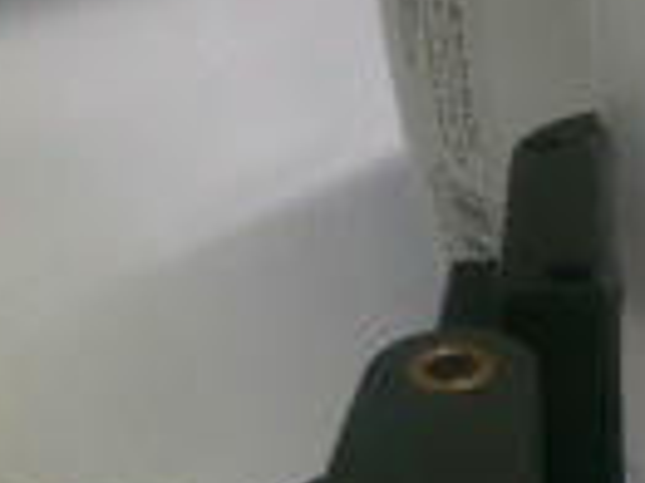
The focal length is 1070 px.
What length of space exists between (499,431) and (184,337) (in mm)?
108

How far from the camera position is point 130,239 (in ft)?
0.583

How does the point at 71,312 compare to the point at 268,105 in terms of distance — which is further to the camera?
the point at 268,105

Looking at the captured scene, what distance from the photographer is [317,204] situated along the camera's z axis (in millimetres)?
185

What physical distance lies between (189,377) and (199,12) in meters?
0.070

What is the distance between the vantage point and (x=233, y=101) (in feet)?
0.635

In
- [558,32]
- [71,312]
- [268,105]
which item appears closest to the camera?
[558,32]

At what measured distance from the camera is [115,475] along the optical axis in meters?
0.159

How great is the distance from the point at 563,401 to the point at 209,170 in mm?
116

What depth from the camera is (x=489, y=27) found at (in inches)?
4.85

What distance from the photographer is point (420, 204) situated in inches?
6.71

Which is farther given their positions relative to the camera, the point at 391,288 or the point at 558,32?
the point at 391,288

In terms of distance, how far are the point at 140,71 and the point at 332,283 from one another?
5.0 cm

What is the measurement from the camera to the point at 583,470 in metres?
0.079

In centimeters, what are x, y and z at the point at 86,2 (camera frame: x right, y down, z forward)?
(-3.9, -4.1, 19.9)

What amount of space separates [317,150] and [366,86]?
0.017 m

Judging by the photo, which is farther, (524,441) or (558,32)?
(558,32)

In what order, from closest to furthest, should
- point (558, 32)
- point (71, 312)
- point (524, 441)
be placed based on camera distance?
point (524, 441), point (558, 32), point (71, 312)

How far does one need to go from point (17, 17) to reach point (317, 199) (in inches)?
2.27

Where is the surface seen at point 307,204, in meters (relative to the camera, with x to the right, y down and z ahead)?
(-0.002, -0.006, 0.185)

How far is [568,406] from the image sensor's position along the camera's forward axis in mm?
78

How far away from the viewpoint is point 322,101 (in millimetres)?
196

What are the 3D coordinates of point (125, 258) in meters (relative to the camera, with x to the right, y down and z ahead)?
(-0.028, 0.003, 0.176)
